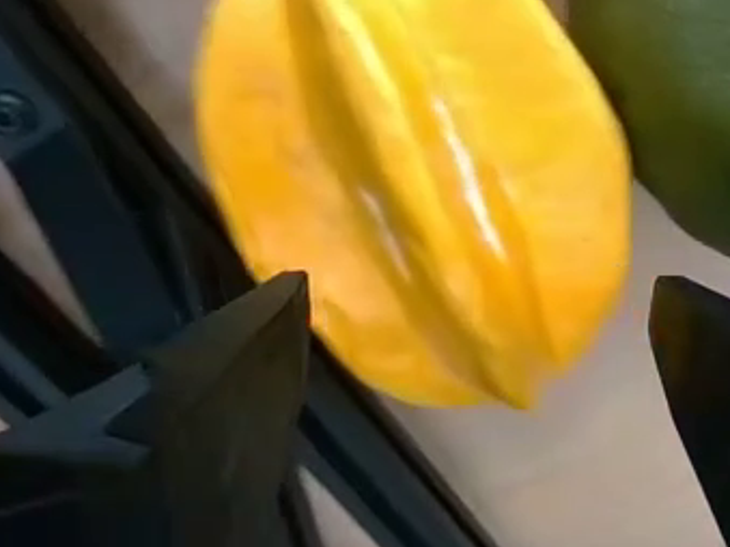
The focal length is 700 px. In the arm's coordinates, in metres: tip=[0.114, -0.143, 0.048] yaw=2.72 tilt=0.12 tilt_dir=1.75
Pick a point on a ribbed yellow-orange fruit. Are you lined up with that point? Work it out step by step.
Ribbed yellow-orange fruit: at (416, 147)
Where the gripper would land: (478, 241)
Gap right in the image ≈ -0.011 m
Gap up in the image ≈ 0.018 m
Image right, in the arm's axes = (cos(yaw), sin(yaw)) = (cos(2.72), sin(2.72)) = (-0.912, 0.409)
Image up, in the arm's axes = (-sin(yaw), cos(yaw)) = (-0.409, -0.912)
Move = gap right * image right + gap up * image up = -0.011 * (-0.912, 0.409) + 0.018 * (-0.409, -0.912) = (0.003, -0.021) m
Goal = tip + move = (0.114, -0.143) + (0.003, -0.021) = (0.117, -0.164) m
Distance to move = sqrt(0.003^2 + (-0.021)^2) = 0.021 m
Lined up (within 0.02 m)? 0.021 >= 0.02, so no
